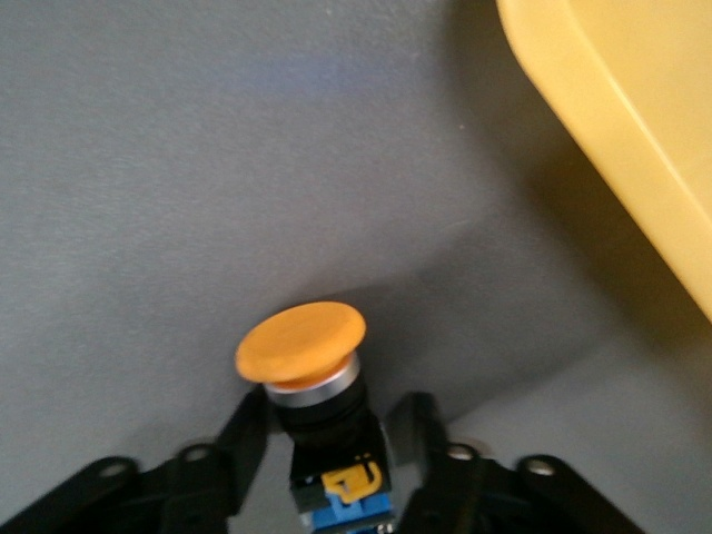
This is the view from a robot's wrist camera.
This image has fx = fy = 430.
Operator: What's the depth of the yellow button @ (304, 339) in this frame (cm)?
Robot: 11.5 centimetres.
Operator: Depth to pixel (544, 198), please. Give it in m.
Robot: 0.135 metres.
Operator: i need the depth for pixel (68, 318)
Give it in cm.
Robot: 13.5 centimetres.
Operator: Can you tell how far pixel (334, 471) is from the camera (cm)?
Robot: 11.6 centimetres.
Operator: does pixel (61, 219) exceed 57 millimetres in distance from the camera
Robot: Yes.
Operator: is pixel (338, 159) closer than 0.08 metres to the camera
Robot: No.
